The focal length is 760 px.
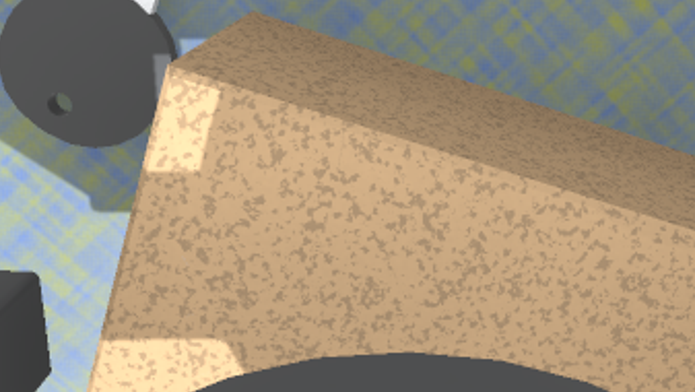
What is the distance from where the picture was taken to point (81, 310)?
0.492 ft

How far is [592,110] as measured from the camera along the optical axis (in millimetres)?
129

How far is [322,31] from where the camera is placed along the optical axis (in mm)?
128

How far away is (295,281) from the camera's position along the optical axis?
90 mm

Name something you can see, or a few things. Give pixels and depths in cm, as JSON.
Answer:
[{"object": "box", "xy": [452, 246], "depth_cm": 8.7}, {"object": "key", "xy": [102, 34], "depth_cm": 12.7}]

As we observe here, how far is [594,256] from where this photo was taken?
8.6 cm
